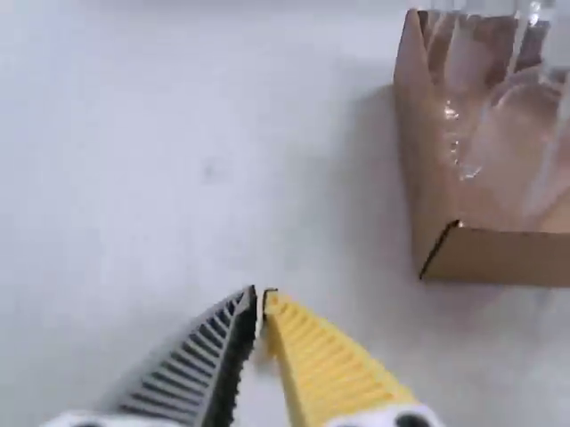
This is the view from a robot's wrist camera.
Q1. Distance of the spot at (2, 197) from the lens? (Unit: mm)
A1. 227

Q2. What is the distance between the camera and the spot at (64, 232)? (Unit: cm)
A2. 21.2

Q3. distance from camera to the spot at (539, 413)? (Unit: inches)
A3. 6.1

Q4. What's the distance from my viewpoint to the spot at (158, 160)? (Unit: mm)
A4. 233

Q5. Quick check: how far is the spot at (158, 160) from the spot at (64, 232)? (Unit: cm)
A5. 6.2

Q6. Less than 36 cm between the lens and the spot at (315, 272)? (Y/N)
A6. Y.

